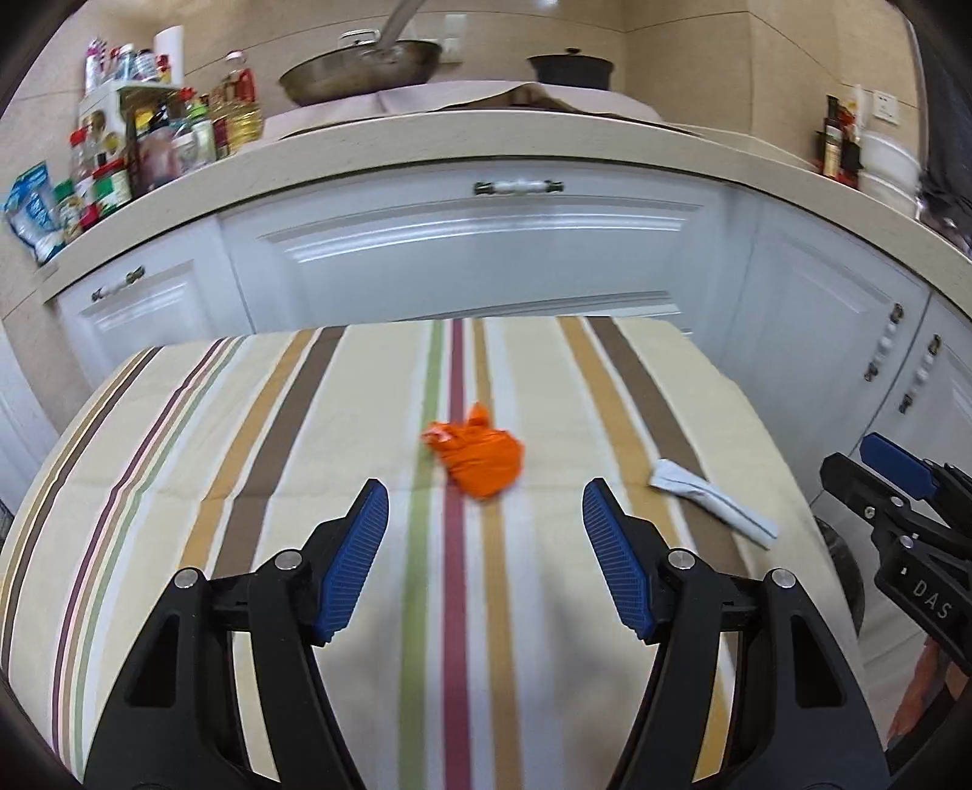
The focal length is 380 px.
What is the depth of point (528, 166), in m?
0.413
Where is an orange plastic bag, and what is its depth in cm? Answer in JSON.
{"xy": [480, 456], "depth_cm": 19.9}
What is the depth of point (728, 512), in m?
0.184
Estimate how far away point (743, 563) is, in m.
0.162
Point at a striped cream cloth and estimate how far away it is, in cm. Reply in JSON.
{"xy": [484, 662], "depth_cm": 13.9}
